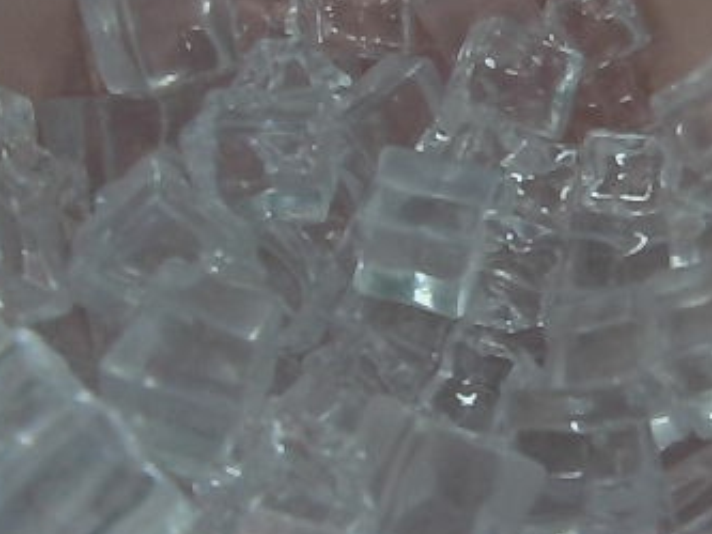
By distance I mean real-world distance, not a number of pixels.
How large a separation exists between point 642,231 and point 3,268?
0.108 meters

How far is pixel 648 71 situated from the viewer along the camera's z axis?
219mm

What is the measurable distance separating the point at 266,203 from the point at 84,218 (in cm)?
3.2

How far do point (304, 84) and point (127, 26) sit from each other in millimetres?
35

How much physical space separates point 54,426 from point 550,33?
5.54 inches

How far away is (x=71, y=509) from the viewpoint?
11.2 cm

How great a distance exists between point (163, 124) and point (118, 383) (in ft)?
0.231

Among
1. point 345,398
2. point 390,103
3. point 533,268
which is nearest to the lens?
point 345,398

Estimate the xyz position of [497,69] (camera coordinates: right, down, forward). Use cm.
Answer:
(3.0, -4.2, 20.9)

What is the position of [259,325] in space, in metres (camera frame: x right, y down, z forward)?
(-0.015, 0.009, 0.156)

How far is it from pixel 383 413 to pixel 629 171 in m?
0.077

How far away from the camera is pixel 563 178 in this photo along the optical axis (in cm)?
18.9

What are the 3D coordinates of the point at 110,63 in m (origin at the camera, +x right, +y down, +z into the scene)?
(-0.047, -0.039, 0.196)

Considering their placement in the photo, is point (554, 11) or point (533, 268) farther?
point (554, 11)

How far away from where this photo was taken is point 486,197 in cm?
18.5

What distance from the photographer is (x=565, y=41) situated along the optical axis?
21.5 cm

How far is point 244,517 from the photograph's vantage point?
12.0cm

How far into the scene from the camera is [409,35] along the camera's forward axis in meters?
0.220

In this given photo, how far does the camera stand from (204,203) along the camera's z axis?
0.174 metres

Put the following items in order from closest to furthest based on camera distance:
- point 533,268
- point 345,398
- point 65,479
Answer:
point 65,479 → point 345,398 → point 533,268

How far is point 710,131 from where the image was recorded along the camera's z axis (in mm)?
200

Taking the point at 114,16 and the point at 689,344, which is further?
the point at 114,16

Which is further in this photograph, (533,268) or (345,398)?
(533,268)
